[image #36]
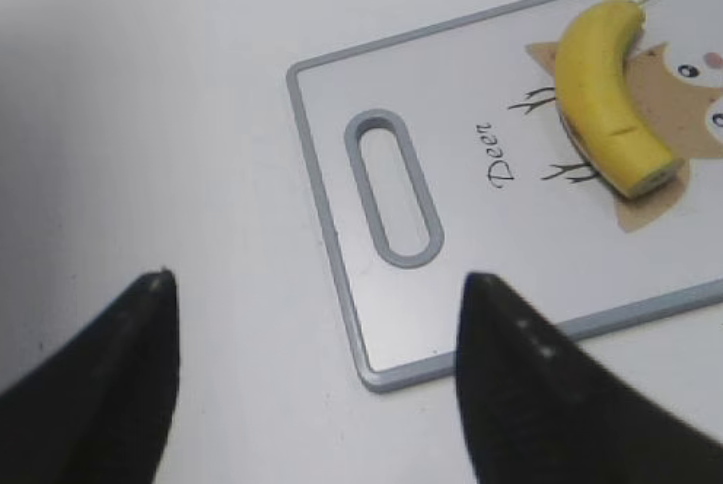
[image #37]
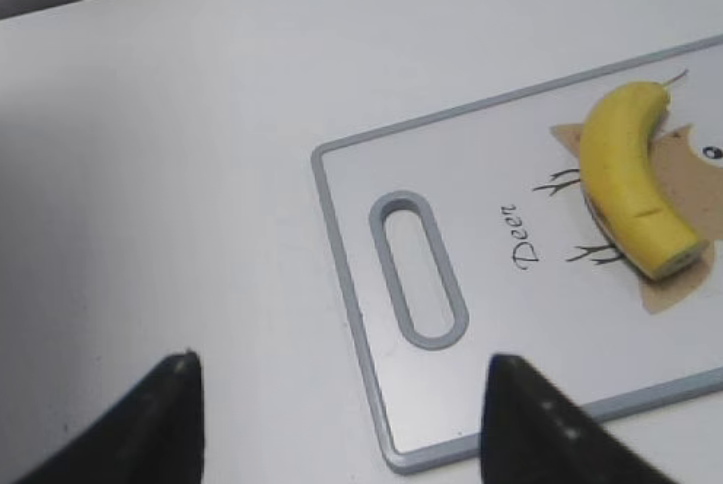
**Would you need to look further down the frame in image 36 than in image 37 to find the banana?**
No

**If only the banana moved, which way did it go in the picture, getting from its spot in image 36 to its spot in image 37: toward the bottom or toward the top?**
Toward the bottom

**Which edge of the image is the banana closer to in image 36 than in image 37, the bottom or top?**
Top

